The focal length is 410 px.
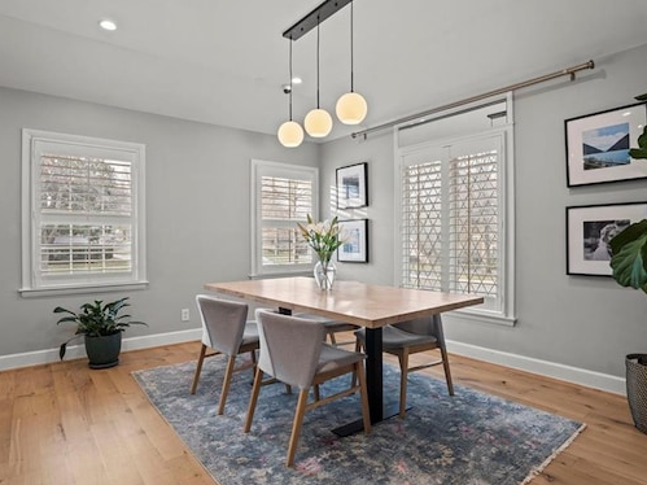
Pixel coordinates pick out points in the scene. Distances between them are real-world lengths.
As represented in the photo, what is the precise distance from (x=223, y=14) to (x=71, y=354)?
3305 millimetres

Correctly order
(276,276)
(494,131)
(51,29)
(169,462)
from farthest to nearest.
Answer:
(276,276) > (494,131) > (51,29) > (169,462)

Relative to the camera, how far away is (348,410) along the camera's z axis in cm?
272

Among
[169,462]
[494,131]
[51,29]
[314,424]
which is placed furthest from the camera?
[494,131]

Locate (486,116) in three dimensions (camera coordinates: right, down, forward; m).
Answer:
(1.49, -1.15, 3.74)

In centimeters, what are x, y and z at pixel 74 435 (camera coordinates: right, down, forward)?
(-146, 113, 241)

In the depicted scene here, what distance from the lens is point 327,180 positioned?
5.57 metres

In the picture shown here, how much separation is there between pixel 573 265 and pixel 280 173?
11.4 ft

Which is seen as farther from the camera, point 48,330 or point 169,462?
point 48,330

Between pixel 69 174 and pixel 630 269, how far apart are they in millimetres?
4510

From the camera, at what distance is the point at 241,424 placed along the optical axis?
2.51 metres

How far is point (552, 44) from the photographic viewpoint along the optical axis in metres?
3.02

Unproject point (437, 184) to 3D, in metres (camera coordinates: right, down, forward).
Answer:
(1.16, -0.58, 4.15)

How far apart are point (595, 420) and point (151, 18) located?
3978 mm

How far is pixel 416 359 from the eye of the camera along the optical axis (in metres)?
3.90

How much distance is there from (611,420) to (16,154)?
16.4ft

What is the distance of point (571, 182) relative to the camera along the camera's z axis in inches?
124

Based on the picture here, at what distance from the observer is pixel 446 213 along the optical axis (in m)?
4.07

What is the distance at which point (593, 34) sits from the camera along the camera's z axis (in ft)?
9.35

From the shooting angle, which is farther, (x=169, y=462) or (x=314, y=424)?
(x=314, y=424)

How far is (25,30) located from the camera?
3.01 meters

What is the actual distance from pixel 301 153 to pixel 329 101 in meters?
1.14

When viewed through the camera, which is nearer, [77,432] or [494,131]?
[77,432]
